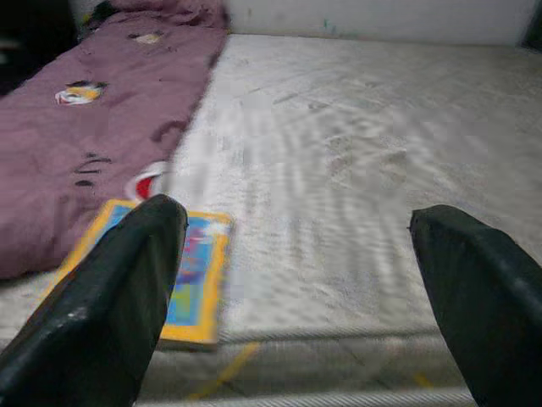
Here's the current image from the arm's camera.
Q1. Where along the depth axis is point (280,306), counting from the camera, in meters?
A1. 0.365 meters

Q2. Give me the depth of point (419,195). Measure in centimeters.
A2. 53.8 centimeters

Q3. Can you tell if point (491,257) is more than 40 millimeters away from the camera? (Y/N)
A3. Y

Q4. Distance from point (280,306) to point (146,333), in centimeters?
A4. 30.5 centimeters

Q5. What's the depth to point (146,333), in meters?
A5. 0.074 meters

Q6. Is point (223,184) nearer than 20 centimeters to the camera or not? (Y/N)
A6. N

